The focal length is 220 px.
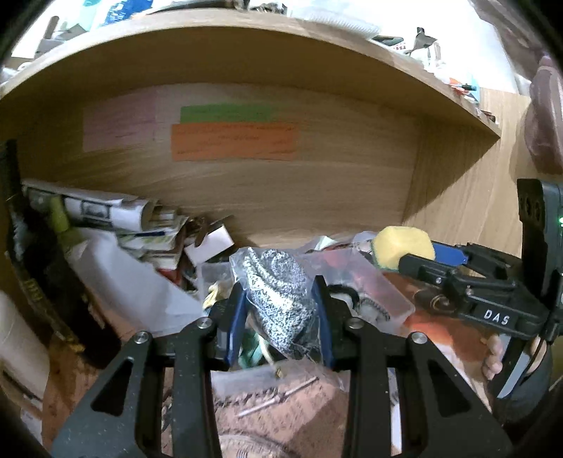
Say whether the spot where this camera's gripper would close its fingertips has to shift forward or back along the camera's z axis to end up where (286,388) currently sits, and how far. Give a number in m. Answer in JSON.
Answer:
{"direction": "forward", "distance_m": 0.069}

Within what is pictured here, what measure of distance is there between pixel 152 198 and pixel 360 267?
371 millimetres

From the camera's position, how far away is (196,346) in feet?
0.203

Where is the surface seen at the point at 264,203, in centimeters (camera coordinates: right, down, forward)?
(-2.9, -4.6, 38.8)

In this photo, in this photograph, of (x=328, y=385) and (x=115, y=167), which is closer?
(x=328, y=385)

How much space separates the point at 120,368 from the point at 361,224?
19.57 inches

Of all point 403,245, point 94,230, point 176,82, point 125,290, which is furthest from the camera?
point 176,82

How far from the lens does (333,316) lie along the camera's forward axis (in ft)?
0.270

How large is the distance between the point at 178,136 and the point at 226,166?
0.309 ft

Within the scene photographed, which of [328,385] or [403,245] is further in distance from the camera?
[328,385]

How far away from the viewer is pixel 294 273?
0.118m

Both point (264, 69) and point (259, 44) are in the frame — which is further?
point (264, 69)

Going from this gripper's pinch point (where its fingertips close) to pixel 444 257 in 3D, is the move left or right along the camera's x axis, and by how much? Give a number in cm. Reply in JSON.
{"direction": "right", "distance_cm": 16.1}

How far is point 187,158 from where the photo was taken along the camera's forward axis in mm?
312

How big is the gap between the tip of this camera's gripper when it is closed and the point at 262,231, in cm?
28.7

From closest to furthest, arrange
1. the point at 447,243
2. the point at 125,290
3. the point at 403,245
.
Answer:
the point at 403,245, the point at 125,290, the point at 447,243

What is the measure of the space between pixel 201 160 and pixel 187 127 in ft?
0.195

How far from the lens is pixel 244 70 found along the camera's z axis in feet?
0.671

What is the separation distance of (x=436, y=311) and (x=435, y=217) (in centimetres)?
21.0

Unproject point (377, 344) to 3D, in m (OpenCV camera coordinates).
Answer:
(0.033, 0.040, 0.061)

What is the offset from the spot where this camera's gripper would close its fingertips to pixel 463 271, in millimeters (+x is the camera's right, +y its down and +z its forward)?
(170, 5, 15)

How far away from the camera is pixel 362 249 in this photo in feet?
1.677

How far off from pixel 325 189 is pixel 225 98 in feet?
0.809

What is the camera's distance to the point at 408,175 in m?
0.450

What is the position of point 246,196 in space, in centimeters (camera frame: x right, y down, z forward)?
(-6.0, -5.5, 37.3)

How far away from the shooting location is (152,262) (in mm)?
255

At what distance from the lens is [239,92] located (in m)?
0.284
